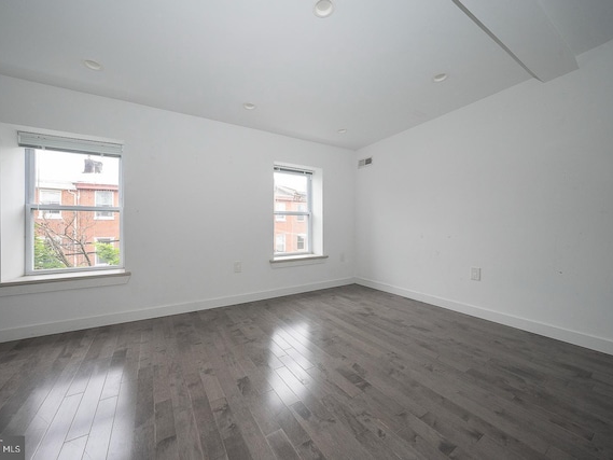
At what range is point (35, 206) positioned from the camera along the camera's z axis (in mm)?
2259

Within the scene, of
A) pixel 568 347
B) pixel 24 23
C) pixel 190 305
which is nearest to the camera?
pixel 24 23

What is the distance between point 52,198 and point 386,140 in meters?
4.41

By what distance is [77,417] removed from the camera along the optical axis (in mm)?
1211

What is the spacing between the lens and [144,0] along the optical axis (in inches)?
54.6

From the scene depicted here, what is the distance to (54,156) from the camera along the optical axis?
236 cm

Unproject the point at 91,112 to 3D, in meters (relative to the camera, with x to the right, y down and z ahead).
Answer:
(-2.27, -1.23, 2.30)

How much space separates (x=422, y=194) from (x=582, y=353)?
2103 millimetres

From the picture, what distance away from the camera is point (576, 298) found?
86.5 inches

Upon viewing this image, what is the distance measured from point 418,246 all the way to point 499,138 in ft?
5.00

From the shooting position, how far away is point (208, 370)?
1.68 meters

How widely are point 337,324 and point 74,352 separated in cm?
239

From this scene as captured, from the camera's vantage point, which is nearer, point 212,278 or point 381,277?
point 212,278

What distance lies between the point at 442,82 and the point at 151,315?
3996 millimetres

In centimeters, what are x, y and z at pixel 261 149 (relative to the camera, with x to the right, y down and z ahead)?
(-68, -118, 333)

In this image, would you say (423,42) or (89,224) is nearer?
(423,42)

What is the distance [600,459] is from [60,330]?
391 cm

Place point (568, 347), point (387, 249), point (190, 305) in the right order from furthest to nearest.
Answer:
point (387, 249) > point (190, 305) > point (568, 347)

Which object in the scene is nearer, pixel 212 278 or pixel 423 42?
pixel 423 42

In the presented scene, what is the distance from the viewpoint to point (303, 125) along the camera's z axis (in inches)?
126

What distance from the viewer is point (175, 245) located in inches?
107

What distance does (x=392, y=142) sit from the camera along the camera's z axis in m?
3.69

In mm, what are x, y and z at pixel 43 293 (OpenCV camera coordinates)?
(-2561, 618, 2099)
